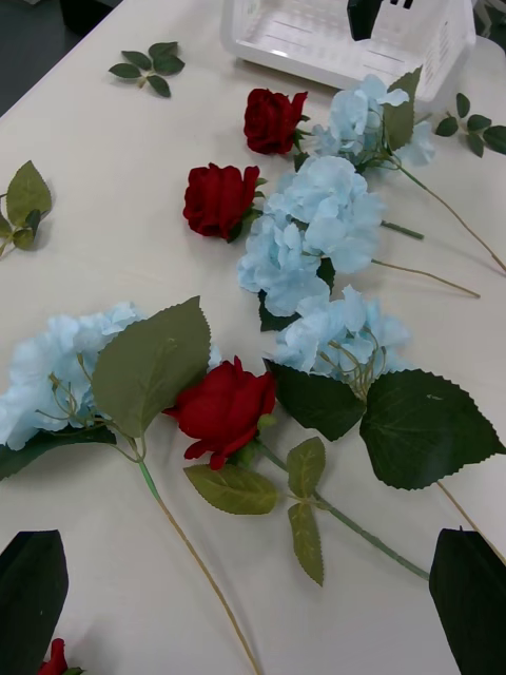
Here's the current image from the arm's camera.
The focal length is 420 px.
Nearer to camera: point <130, 196>, or point <61, 266>? Tell me briefly. Of point <130, 196> and point <61, 266>, nearest the camera position is point <61, 266>.
